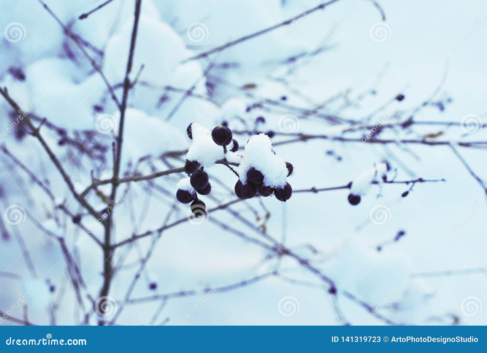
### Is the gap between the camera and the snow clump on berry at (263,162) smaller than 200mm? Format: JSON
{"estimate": true}

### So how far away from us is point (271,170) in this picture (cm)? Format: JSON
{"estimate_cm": 12.4}

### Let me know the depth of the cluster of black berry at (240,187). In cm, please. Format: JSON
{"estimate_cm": 12.8}

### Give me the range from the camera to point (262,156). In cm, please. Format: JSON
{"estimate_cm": 12.3}

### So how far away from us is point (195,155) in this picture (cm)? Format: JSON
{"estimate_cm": 12.8}

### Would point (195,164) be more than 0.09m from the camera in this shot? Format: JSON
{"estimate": true}

